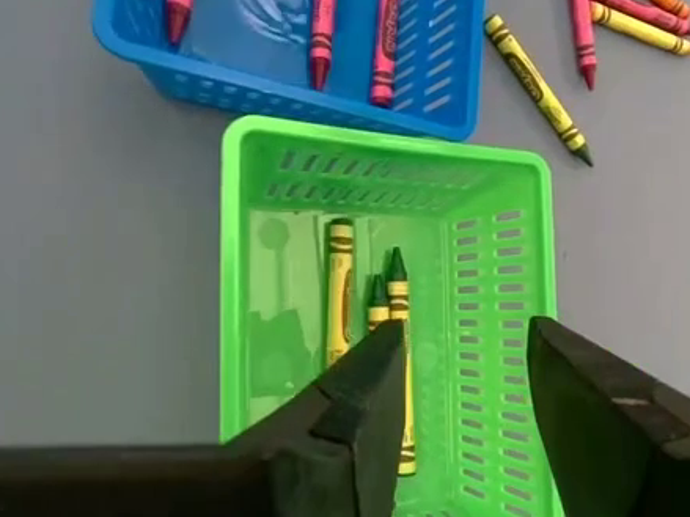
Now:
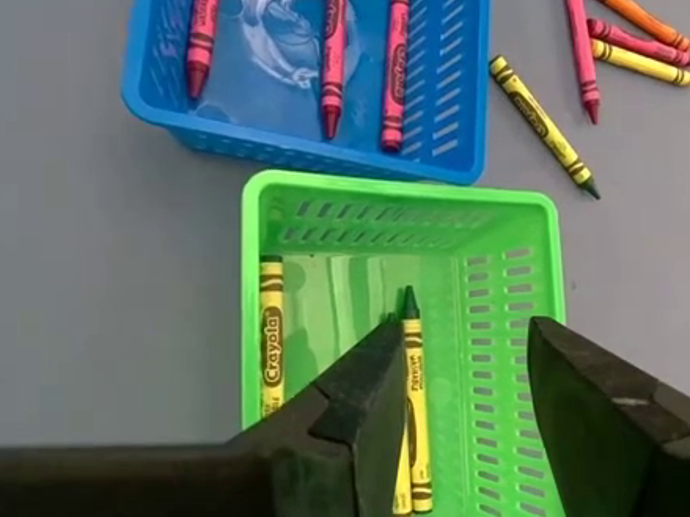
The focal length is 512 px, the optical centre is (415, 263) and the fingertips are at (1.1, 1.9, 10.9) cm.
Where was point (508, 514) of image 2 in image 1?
[491, 478]
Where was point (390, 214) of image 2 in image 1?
[378, 170]
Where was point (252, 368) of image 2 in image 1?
[231, 331]
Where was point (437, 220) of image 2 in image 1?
[427, 179]
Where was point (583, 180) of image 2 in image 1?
[577, 147]
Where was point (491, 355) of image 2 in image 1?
[478, 320]
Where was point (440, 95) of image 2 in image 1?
[433, 49]
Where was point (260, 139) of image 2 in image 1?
[243, 82]
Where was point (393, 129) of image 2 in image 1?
[384, 85]
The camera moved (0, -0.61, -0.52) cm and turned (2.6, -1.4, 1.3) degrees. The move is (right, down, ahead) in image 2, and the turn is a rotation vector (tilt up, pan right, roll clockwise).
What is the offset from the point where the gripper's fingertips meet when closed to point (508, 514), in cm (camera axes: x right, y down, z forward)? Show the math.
Match in image 1: (491, 478)
Lens distortion: small
Corrected for the turn = (491, 478) rotated by (-2.6, 1.4, -1.3) degrees = (511, 505)
Shift in y = 505 − 514 = -9 px, too small to triangulate
Estimated depth ≈ 20.1 cm
Right of the camera = (x − centre x) × depth ÷ focal length = (508 − 415) × 20.1 ÷ 512 = 3.7 cm
Down from the camera = (y − centre y) × depth ÷ focal length = (514 − 263) × 20.1 ÷ 512 = 9.9 cm
Offset = (right, down, depth) − fingertips = (3.7, 9.9, 20.1) − (1.1, 1.9, 10.9) = (2.6, 8.0, 9.2) cm
Between the fingers? no
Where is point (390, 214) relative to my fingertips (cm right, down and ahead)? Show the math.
Match in image 1: (378, 170)
Lens distortion: small
Corrected for the turn = (378, 170) rotated by (-2.6, 1.4, -1.3) degrees = (389, 195)
Shift in y = 195 − 214 = -19 px
Pixels from centre = 195 − 263 = -68 px
Depth = (focal length × move down − pixels from centre × move ahead) ÷ shift = (512 × (-0.61) − (-68) × (-0.52)) ÷ (-19) = (-312.32 − 35.36) ÷ (-19) = -347.68 ÷ (-19) = 18.3 cm
Right of the camera = (x − centre x) × depth ÷ focal length = (390 − 415) × 18.3 ÷ 512 = -0.9 cm
Down from the camera = (y − centre y) × depth ÷ focal length = (214 − 263) × 18.3 ÷ 512 = -1.8 cm
Offset = (right, down, depth) − fingertips = (-0.9, -1.8, 18.3) − (1.1, 1.9, 10.9) = (-2.0, -3.7, 7.4) cm
Between the fingers? no
